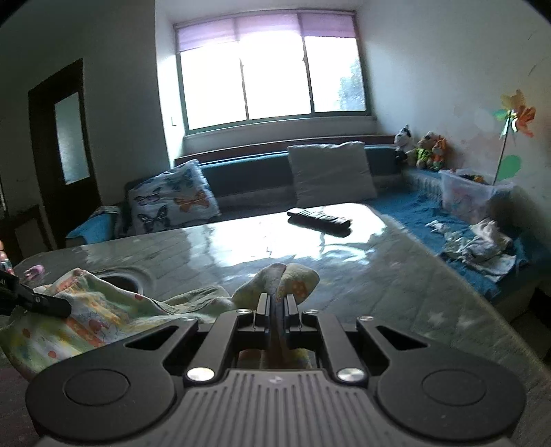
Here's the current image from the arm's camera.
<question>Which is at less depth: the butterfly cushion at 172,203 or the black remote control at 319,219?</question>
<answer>The black remote control</answer>
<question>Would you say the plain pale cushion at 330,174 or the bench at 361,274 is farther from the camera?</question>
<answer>The plain pale cushion</answer>
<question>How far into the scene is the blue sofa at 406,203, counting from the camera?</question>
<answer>1.54 metres</answer>
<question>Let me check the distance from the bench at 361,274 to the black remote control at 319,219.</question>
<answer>0.21 metres</answer>
